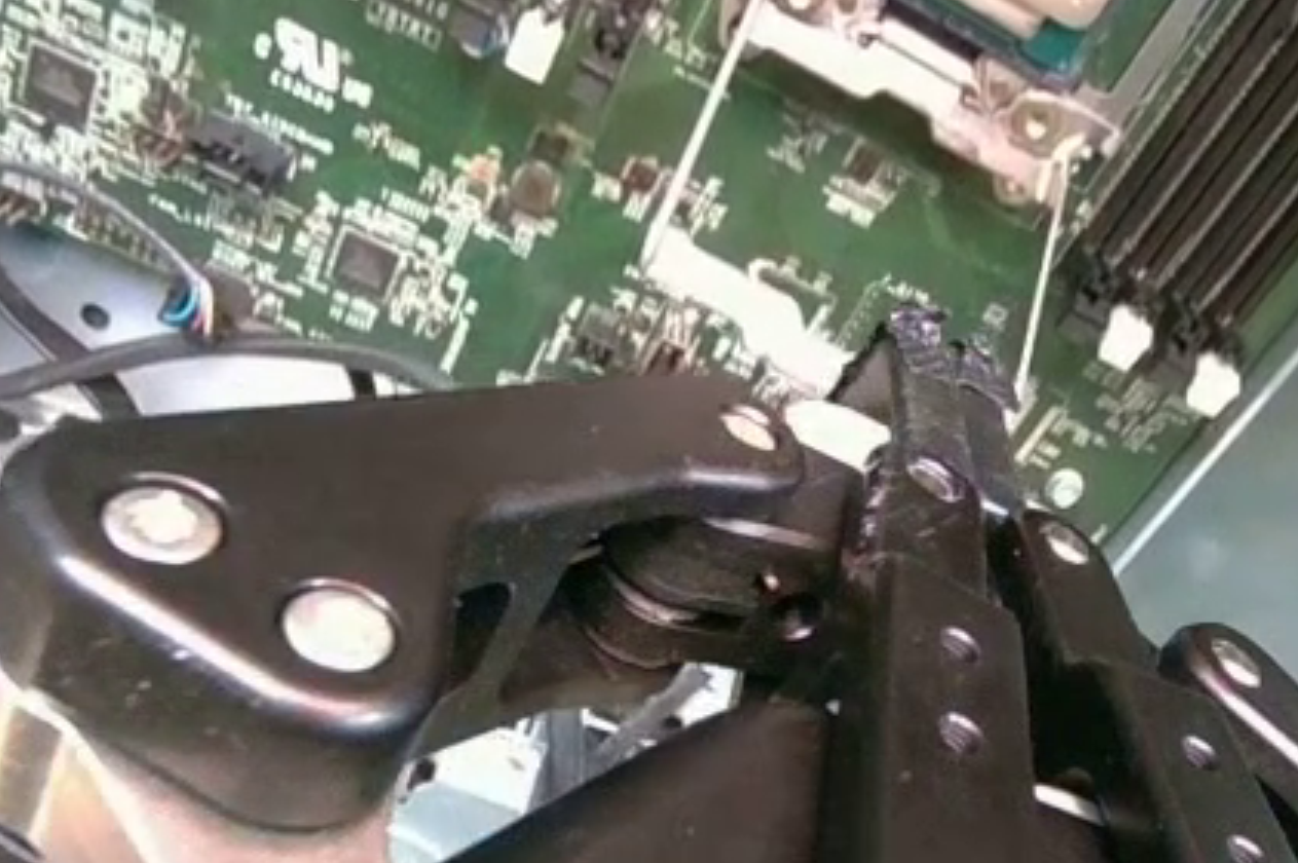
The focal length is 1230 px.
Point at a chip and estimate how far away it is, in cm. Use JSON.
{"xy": [57, 87], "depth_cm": 21.3}
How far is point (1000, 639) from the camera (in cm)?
9.6
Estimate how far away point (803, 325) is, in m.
0.240
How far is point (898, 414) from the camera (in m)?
0.140
